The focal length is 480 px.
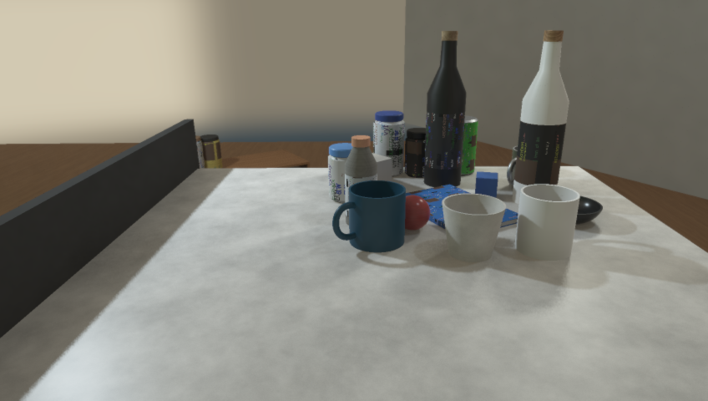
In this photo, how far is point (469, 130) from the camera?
102.2 cm

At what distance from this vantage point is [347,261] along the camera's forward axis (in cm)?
68.2

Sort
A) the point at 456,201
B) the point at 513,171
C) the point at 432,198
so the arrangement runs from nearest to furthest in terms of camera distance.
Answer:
the point at 456,201
the point at 432,198
the point at 513,171

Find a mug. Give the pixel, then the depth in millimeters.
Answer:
[374,216], 689 millimeters

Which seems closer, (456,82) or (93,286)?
(93,286)

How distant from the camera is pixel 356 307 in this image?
1.880 ft

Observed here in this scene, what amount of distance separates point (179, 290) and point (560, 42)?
0.70m

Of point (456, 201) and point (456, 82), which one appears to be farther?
point (456, 82)

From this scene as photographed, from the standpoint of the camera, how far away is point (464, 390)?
0.44 m

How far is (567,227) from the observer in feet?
2.18

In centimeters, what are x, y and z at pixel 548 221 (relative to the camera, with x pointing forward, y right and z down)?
(65.9, 26.5, 2.9)

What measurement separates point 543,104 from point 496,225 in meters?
0.28

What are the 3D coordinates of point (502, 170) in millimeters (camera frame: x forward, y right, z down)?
(1090, 335, -67)

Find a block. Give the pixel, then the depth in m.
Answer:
[487,184], 0.899 m

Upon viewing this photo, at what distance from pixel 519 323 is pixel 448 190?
42.7 cm

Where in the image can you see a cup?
(472,229)

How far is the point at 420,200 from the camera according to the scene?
0.76 m

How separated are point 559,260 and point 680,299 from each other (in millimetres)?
146

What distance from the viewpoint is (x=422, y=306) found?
0.57 m

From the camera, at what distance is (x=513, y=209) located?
0.86 meters
